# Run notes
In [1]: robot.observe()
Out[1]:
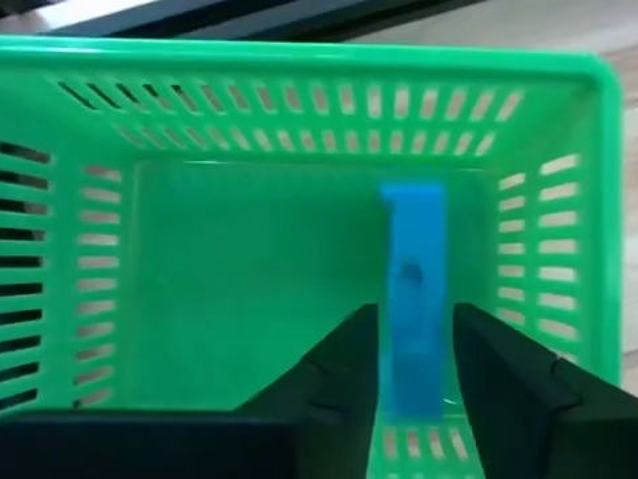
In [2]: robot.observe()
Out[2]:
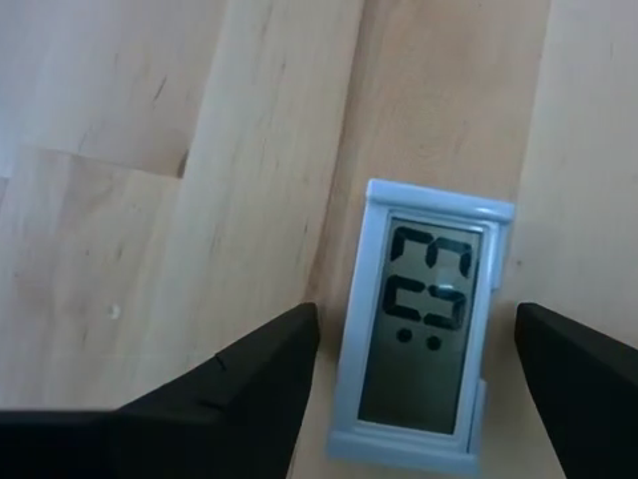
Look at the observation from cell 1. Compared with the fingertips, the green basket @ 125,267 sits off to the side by 9 centimetres to the left.
